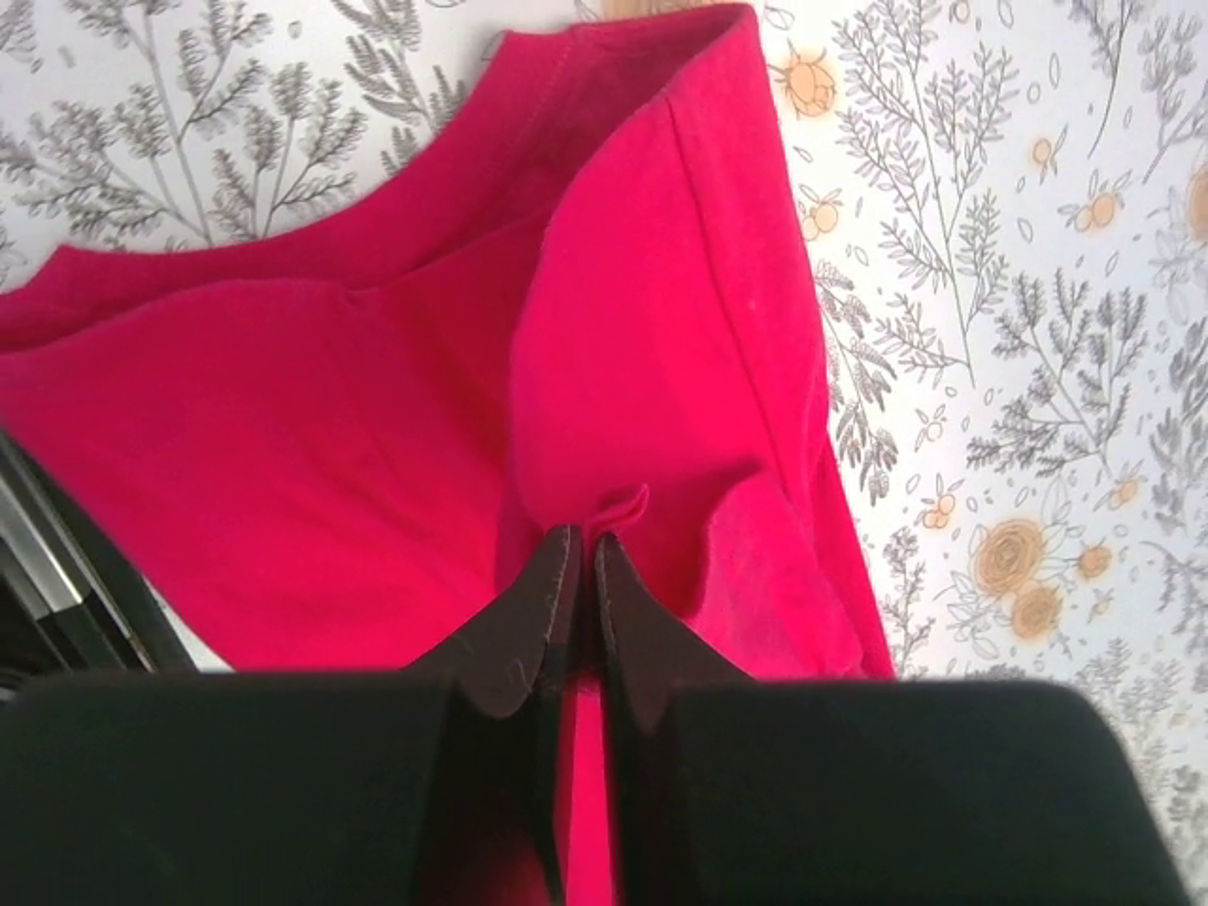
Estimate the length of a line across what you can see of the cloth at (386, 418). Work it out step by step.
True size ≈ 25.0 cm
Edges: (64, 485), (819, 330)
Size in pixels = √((819 − 64)² + (485 − 330)²) = 771 px
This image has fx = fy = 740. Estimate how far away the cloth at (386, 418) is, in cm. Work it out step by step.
Distance from the camera = focal length × true size ÷ size in pixels = 740 × 25.0 ÷ 771 = 24.0 cm
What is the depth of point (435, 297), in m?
0.237
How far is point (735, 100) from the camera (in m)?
0.236
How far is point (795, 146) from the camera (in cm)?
26.0
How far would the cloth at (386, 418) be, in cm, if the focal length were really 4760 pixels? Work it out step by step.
Distance from the camera = focal length × true size ÷ size in pixels = 4760 × 25.0 ÷ 771 = 154.3 cm
